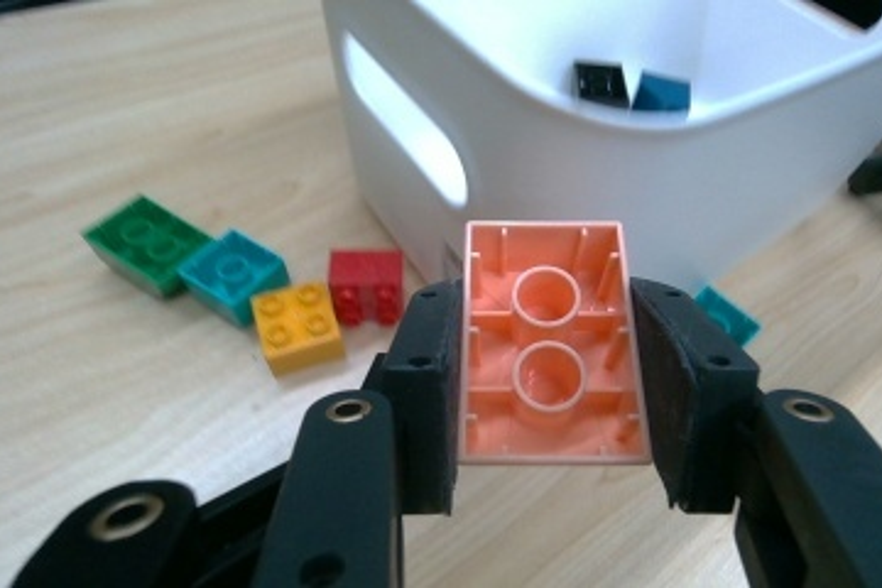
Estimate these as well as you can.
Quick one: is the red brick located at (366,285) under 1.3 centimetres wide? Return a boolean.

False

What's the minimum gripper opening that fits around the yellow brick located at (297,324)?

3.1 centimetres

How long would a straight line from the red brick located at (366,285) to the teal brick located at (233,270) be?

6.5 centimetres

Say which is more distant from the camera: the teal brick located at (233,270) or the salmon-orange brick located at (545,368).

The teal brick

